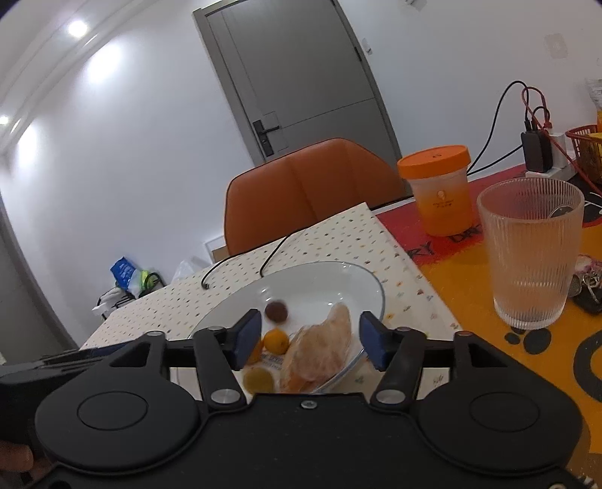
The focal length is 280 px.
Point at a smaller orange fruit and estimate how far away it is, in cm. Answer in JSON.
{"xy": [274, 340], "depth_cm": 23.9}
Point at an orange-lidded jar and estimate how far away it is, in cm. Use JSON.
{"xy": [435, 173], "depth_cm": 30.1}
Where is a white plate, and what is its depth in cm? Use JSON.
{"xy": [310, 287], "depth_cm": 30.8}
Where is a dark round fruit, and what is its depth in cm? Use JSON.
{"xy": [277, 311], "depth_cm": 28.6}
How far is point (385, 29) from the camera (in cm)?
98.0
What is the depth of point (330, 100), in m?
1.506
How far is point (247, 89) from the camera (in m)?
1.457
